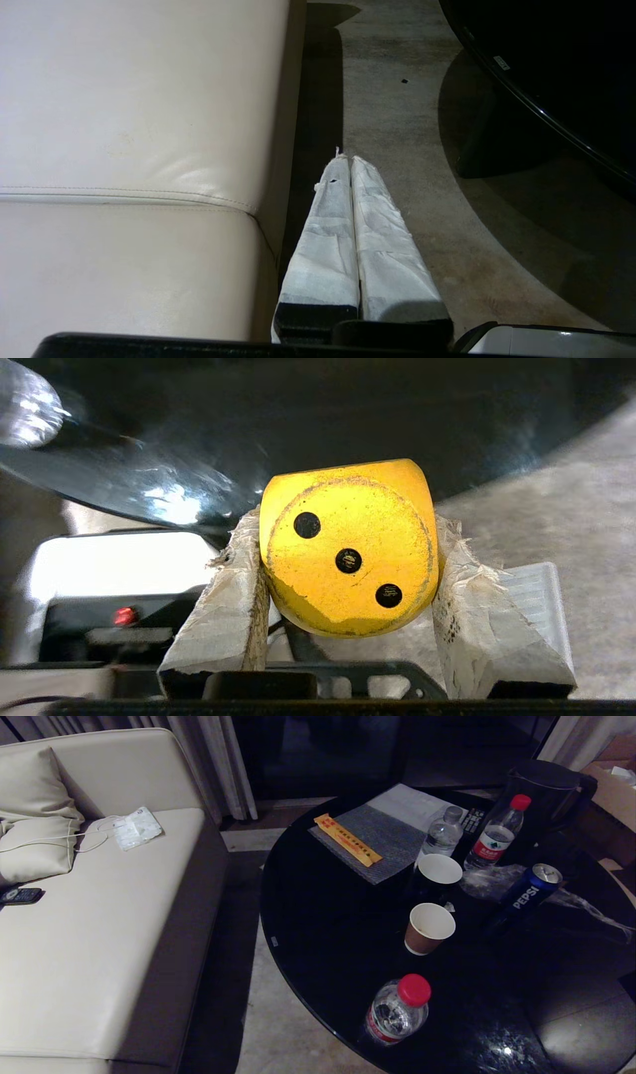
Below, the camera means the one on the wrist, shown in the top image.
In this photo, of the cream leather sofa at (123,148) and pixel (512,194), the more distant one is pixel (512,194).
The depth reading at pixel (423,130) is 88 centimetres.
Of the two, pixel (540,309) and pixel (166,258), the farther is pixel (540,309).
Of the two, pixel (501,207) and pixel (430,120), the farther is pixel (430,120).
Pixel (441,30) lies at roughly 108 centimetres from the camera.
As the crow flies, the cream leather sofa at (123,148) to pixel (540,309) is 79 centimetres.
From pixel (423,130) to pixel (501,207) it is 28 centimetres.
